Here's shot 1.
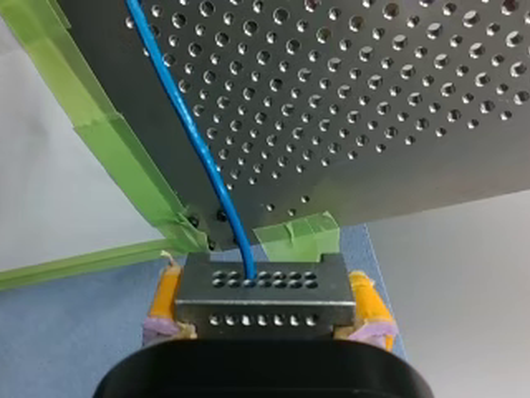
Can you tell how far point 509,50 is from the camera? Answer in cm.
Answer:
29.6
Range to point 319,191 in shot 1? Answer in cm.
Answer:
38.8
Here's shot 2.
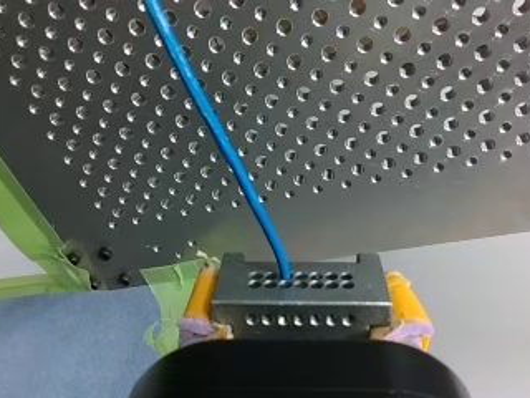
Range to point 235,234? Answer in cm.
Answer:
37.6
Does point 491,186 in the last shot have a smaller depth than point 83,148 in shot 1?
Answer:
Yes.
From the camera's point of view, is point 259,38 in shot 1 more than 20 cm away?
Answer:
Yes.
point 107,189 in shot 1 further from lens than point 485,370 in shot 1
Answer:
No.
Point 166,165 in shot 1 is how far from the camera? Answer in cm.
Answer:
39.2
